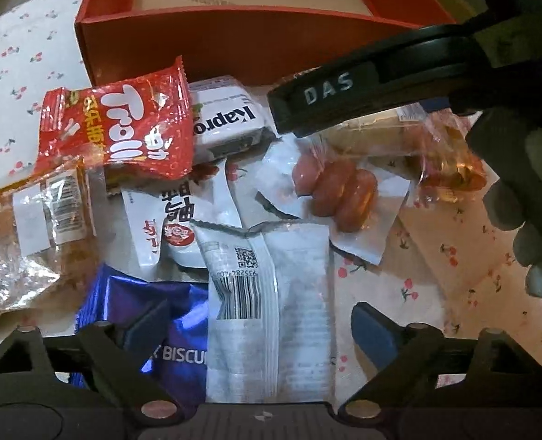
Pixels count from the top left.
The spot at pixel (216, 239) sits 15.8 centimetres from the camera.
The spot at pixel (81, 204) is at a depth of 15.4 centimetres.
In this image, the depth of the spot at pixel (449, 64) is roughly 9.3 centimetres.
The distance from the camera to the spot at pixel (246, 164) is 21.2 centimetres.
